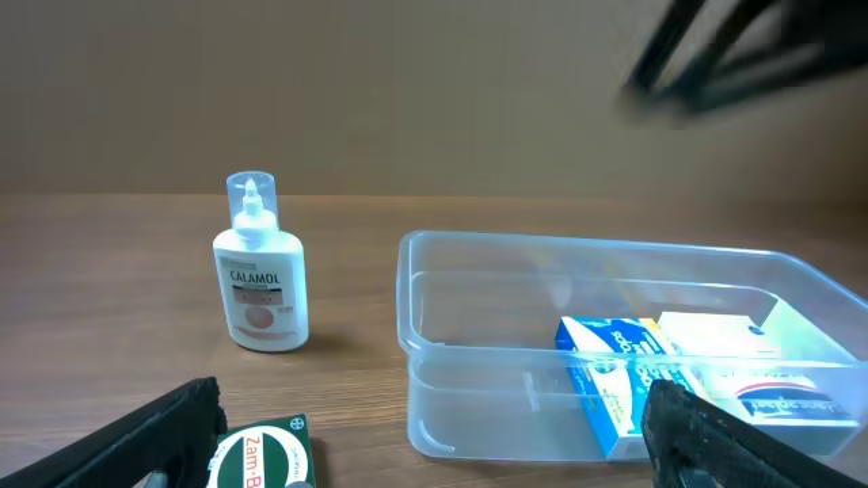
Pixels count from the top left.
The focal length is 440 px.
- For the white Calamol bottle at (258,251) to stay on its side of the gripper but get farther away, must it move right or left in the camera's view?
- Left
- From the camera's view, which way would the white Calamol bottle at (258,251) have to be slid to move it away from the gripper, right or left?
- Left
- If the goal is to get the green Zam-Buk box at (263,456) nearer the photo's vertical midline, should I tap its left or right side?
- Left
